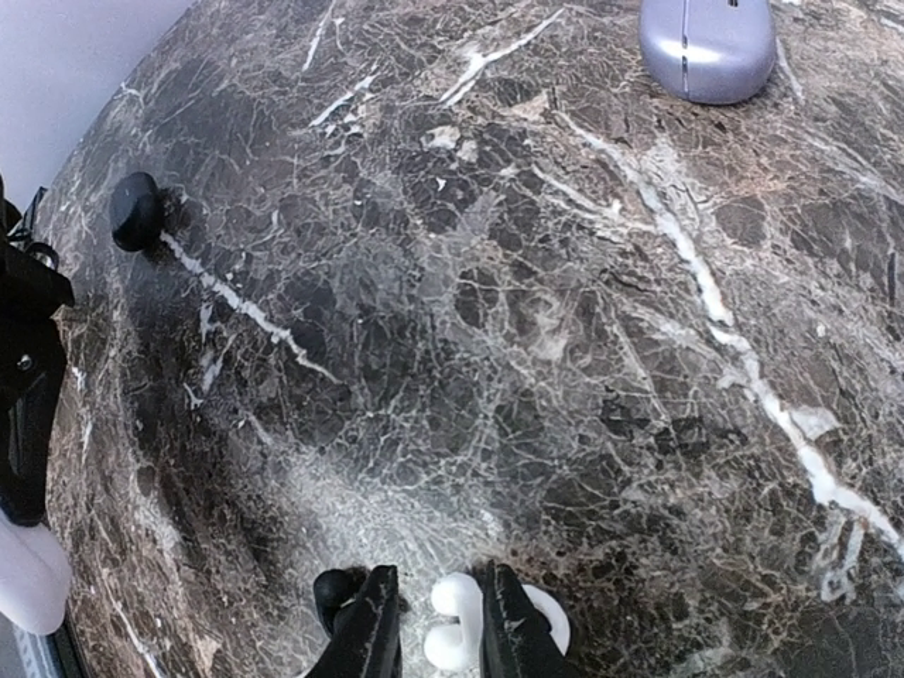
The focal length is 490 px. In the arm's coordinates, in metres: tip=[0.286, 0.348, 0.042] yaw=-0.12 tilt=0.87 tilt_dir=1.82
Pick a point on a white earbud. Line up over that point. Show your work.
White earbud: pixel (454, 650)
Going straight down, the gripper lands at: (488, 568)
Gap right in the picture ≈ -0.006 m
Gap up in the picture ≈ -0.022 m
Picture right, in the arm's axes = (cos(yaw), sin(yaw)) = (cos(-0.12), sin(-0.12)) = (0.993, -0.120)
Picture up, in the arm's axes = (-sin(yaw), cos(yaw)) = (0.120, 0.993)
Move = gap right × picture right + gap up × picture up = -0.006 × (0.993, -0.120) + (-0.022) × (0.120, 0.993) = (-0.009, -0.021) m
New position = tip + move = (0.286, 0.348) + (-0.009, -0.021) = (0.277, 0.327) m
Length of the move = √((-0.009)² + (-0.021)²) = 0.023 m
Lined up to begin with (within 0.02 m)? 0.023 ≥ 0.02, so no
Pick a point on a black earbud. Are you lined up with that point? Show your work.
Black earbud: pixel (332, 593)
Going straight down, the gripper lands at: (488, 568)
Gap right in the picture ≈ -0.045 m
Gap up in the picture ≈ -0.009 m
Picture right, in the arm's axes = (cos(yaw), sin(yaw)) = (cos(-0.12), sin(-0.12)) = (0.993, -0.120)
Picture up, in the arm's axes = (-sin(yaw), cos(yaw)) = (0.120, 0.993)
Move = gap right × picture right + gap up × picture up = -0.045 × (0.993, -0.120) + (-0.009) × (0.120, 0.993) = (-0.046, -0.004) m
New position = tip + move = (0.286, 0.348) + (-0.046, -0.004) = (0.240, 0.344) m
Length of the move = √((-0.046)² + (-0.004)²) = 0.046 m
Lined up (within 0.02 m)? 0.046 ≥ 0.02, so no
